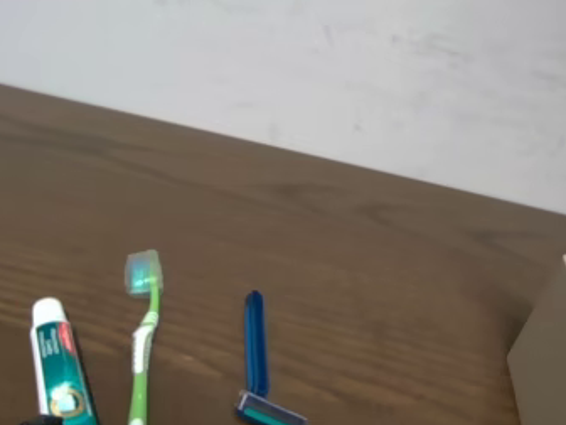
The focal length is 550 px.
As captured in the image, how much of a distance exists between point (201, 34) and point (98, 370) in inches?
15.02

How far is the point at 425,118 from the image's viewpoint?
0.586m

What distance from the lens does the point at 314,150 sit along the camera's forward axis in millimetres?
621

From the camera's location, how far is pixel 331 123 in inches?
23.76

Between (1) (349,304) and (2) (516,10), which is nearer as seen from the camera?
(1) (349,304)

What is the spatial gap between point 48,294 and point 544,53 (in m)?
0.496

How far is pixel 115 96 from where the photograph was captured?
2.045 ft

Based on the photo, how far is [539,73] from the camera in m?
0.546

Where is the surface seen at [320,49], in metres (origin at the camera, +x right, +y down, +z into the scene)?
(0.040, -0.165, 0.567)

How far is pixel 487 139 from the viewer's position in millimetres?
586

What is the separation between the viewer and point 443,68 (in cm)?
55.8

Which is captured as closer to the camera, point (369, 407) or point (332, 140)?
point (369, 407)

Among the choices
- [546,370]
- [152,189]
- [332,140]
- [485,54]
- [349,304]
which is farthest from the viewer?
[332,140]

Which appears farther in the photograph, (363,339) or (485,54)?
(485,54)

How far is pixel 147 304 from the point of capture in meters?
0.362

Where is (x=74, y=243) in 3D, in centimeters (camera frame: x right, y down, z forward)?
(-15.0, 2.3, 40.5)

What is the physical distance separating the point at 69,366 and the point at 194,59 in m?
0.389

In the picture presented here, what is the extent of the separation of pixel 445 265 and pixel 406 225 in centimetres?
6.6

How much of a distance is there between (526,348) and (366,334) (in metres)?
0.107

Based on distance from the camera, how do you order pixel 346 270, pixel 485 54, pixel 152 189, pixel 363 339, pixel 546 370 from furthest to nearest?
pixel 485 54 > pixel 152 189 > pixel 346 270 > pixel 363 339 > pixel 546 370

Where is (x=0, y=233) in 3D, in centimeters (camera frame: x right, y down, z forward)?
(-20.0, 1.6, 40.0)

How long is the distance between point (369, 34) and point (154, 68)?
229 mm

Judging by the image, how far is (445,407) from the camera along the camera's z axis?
1.073 feet
